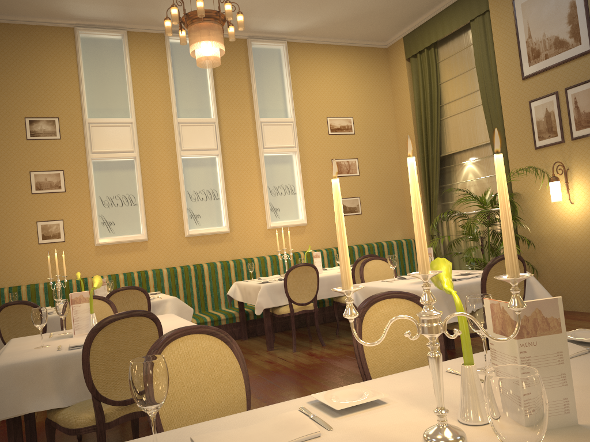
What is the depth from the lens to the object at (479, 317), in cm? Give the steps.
Edges: (481, 293), (481, 374)
Real span across the view ≈ 24.5 cm
Span in pixels = 374 - 293 = 81 px
Focal length ≈ 510 px
Distance from the camera = focal length · real span / span in pixels = 510 · 24.5 / 81 = 154.3 cm
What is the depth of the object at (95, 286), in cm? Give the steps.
Edges: (98, 275), (91, 326)
Real span across the view ≈ 33.3 cm
Span in pixels = √((98 - 91)² + (326 - 275)²) = 51 px
Distance from the camera = focal length · real span / span in pixels = 510 · 33.3 / 51 = 333.0 cm
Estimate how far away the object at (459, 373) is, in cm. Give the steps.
Edges: (446, 369), (484, 381)
Real span across the view ≈ 11.7 cm
Span in pixels = √((484 - 446)² + (381 - 369)²) = 40 px
Distance from the camera = focal length · real span / span in pixels = 510 · 11.7 / 40 = 149.2 cm
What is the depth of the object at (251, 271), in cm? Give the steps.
Edges: (251, 261), (251, 279)
Real span across the view ≈ 23.3 cm
Span in pixels = 279 - 261 = 18 px
Distance from the camera = focal length · real span / span in pixels = 510 · 23.3 / 18 = 660.2 cm
